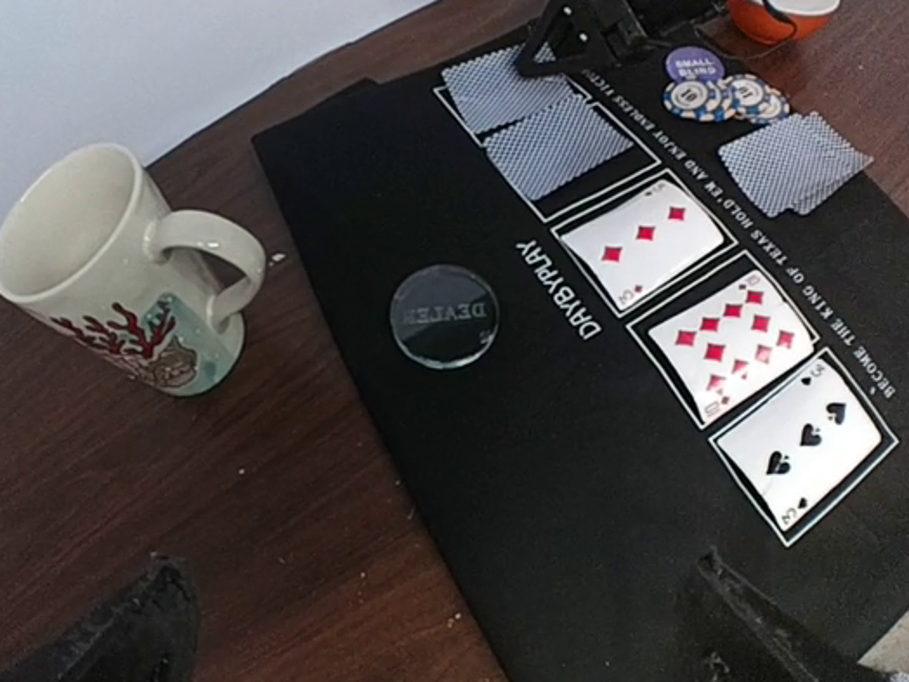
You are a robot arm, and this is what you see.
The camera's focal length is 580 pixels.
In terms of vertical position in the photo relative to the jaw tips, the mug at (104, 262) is further up.
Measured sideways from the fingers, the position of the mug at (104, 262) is 0.142m to the left.
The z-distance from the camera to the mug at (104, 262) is 0.221m.
